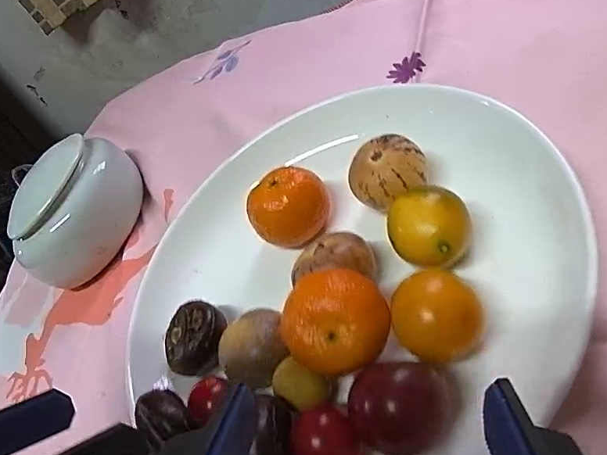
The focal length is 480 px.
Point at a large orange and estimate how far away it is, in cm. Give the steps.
Pixel: (336, 317)
Opposite edges: (311, 370), (359, 273)
Span in the image = √((359 - 311)² + (370 - 273)²) = 108 px
Actual span ≈ 4.5 cm
Depth = focal length · actual span / span in the image = 480 · 4.5 / 108 = 20.0 cm
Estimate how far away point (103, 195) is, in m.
0.339
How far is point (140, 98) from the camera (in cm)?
50.4
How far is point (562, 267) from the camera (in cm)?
19.2
